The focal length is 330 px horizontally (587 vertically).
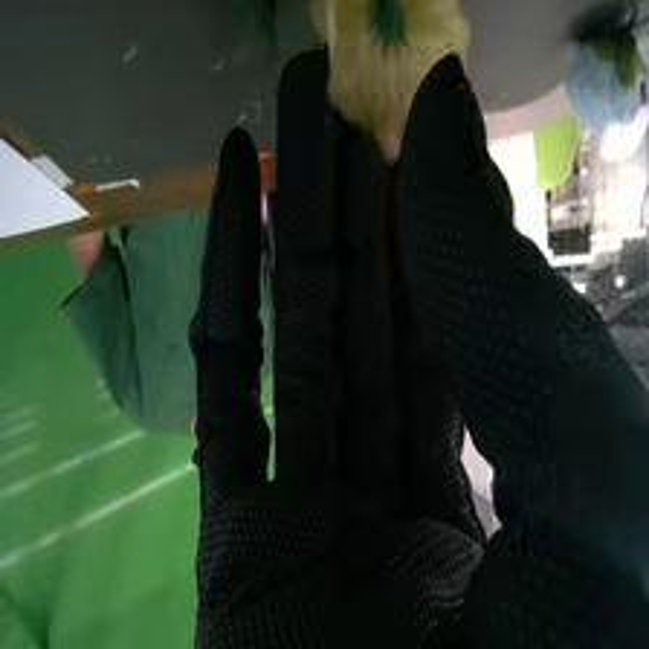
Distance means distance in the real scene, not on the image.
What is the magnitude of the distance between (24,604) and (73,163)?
115.0 centimetres

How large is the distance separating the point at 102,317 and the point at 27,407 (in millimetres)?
498

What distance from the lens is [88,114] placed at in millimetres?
132

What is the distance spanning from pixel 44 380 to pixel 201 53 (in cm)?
109.6

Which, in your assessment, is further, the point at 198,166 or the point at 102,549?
the point at 102,549

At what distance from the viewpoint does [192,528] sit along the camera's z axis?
42.43 inches

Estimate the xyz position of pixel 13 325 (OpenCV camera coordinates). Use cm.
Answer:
(-84.9, 0.6, 87.7)

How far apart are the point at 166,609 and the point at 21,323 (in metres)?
0.629

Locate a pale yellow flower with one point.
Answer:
(383, 50)

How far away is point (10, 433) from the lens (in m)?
0.889

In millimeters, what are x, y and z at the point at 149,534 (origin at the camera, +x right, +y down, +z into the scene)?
(-566, 379, 1030)

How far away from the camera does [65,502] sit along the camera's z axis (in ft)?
3.104

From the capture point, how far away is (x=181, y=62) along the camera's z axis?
0.125 m

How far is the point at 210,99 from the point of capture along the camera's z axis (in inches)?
6.20

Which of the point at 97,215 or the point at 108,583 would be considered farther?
the point at 108,583

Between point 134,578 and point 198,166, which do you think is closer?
point 198,166

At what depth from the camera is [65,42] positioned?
0.096 metres

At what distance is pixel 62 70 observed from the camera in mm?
106
